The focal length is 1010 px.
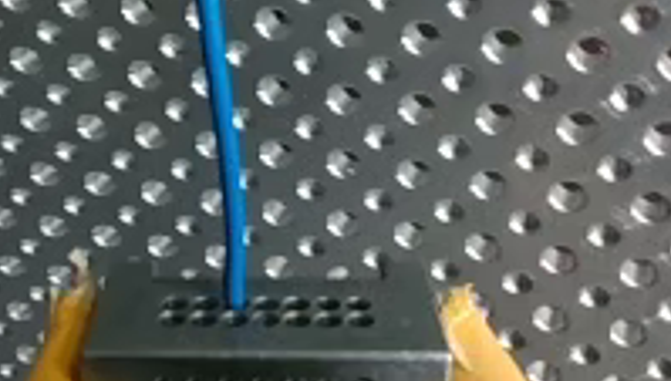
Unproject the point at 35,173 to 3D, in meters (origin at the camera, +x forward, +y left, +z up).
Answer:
(0.322, 0.097, 0.005)

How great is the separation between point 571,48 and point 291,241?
101 mm

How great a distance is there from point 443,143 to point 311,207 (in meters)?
0.04

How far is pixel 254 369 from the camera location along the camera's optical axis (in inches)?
4.77

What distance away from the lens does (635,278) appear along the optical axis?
0.913ft

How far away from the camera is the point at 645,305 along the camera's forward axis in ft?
0.92

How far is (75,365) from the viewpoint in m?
0.13

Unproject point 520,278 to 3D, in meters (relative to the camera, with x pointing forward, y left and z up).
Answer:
(0.289, -0.052, -0.024)

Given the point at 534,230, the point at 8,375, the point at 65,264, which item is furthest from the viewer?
the point at 8,375

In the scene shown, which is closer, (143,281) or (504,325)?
(143,281)

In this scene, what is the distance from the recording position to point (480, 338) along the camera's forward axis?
0.445ft

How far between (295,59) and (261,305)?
0.491 ft

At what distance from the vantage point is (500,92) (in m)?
0.26

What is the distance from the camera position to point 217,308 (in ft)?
0.43

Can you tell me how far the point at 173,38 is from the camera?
0.930ft

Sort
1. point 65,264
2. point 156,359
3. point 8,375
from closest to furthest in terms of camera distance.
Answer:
point 156,359
point 65,264
point 8,375

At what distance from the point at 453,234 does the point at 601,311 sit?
45 millimetres

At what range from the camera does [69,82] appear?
0.980 feet

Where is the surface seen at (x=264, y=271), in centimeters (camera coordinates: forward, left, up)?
(31.3, 2.2, -2.5)

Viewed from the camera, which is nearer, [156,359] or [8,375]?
[156,359]

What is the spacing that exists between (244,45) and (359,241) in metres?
0.07

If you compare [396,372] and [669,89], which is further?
[669,89]
